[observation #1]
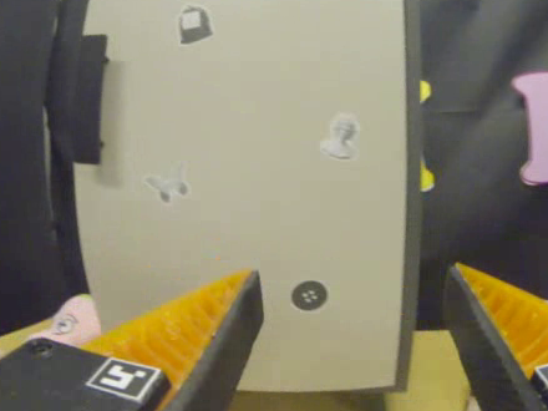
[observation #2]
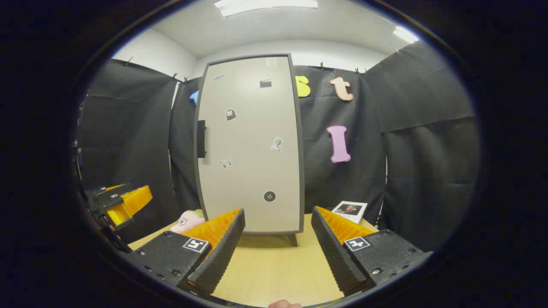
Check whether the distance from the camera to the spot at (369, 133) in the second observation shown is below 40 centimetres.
No
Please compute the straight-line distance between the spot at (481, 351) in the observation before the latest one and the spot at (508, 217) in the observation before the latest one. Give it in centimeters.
Approx. 76.0 centimetres
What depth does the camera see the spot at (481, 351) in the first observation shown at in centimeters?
Approx. 10.5 centimetres
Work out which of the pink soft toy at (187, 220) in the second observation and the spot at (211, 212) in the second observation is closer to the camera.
The spot at (211, 212) in the second observation
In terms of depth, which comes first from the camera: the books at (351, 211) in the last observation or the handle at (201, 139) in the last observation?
The handle
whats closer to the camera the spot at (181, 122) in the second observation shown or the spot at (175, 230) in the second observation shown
The spot at (175, 230) in the second observation shown
